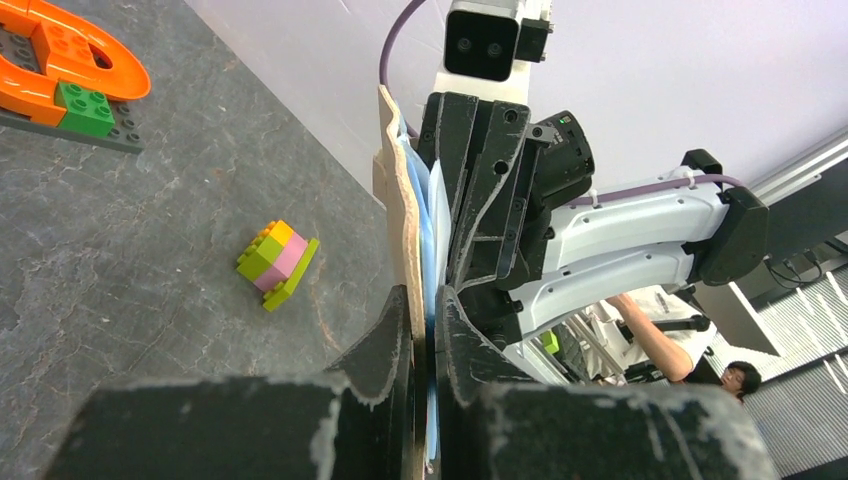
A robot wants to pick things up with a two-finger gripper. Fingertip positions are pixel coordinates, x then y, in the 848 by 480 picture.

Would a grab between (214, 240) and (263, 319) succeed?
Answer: No

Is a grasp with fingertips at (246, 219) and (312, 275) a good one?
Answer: Yes

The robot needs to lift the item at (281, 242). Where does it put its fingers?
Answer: [[239, 233], [305, 278]]

